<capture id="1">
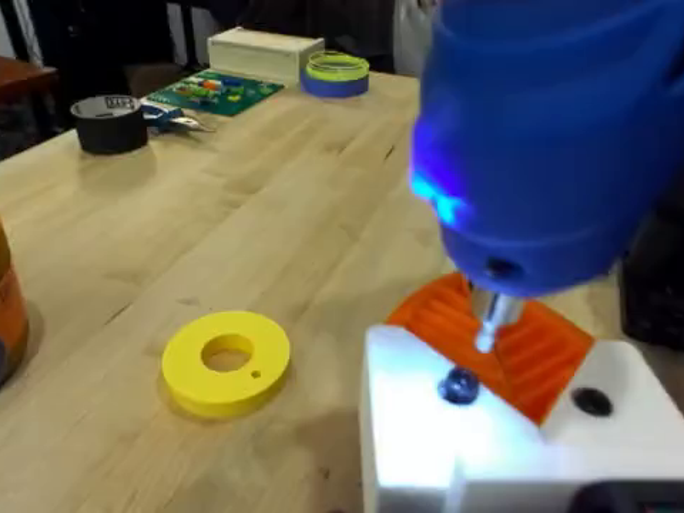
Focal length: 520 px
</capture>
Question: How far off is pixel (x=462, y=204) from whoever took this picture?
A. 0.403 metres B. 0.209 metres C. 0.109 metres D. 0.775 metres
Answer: C. 0.109 metres

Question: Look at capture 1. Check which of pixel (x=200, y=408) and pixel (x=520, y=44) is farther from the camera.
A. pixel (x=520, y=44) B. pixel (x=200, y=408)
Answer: B. pixel (x=200, y=408)

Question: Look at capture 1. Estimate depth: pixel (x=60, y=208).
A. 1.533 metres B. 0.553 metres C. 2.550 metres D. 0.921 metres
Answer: B. 0.553 metres

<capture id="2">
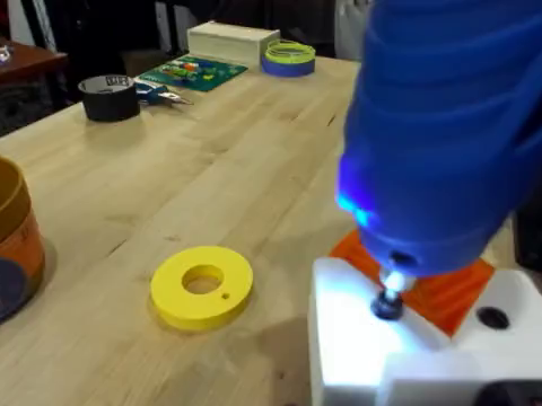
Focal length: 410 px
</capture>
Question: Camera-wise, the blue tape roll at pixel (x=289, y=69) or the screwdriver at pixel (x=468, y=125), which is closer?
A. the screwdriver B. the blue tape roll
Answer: A. the screwdriver

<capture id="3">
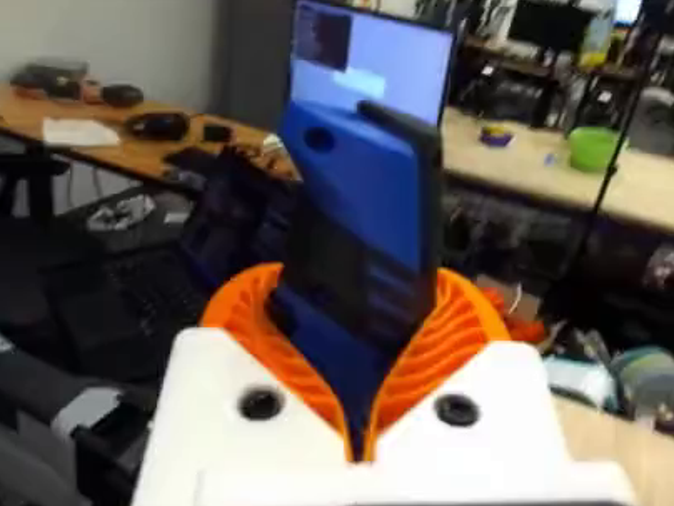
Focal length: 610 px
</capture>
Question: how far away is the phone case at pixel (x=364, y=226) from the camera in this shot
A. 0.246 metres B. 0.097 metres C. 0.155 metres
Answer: C. 0.155 metres

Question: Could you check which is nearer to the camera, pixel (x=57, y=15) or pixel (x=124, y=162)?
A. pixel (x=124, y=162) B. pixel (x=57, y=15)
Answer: A. pixel (x=124, y=162)

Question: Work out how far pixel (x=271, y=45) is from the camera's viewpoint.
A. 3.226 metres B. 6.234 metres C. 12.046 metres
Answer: A. 3.226 metres

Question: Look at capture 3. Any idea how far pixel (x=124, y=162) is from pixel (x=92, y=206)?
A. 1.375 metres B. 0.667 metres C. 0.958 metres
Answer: A. 1.375 metres

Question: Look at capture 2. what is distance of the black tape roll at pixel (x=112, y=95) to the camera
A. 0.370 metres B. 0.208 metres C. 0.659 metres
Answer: C. 0.659 metres

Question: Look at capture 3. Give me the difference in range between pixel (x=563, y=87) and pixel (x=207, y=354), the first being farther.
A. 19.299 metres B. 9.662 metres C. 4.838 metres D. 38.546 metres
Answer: C. 4.838 metres

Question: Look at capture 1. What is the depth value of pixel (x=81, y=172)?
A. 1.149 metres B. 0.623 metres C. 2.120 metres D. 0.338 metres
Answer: B. 0.623 metres

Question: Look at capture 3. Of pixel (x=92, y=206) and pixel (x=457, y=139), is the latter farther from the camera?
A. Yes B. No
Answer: B. No

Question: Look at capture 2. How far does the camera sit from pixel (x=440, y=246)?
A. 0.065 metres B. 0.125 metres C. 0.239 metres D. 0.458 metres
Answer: B. 0.125 metres

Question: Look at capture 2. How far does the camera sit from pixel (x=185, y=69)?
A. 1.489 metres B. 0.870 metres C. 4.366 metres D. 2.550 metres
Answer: B. 0.870 metres

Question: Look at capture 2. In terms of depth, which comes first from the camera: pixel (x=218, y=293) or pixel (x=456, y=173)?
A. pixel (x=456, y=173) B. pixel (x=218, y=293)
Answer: A. pixel (x=456, y=173)

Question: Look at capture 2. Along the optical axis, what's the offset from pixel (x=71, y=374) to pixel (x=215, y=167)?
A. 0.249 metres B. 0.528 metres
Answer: A. 0.249 metres

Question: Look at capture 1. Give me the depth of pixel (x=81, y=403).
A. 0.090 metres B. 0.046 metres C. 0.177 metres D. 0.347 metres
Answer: D. 0.347 metres

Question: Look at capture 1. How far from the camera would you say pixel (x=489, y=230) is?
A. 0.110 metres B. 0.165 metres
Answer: A. 0.110 metres

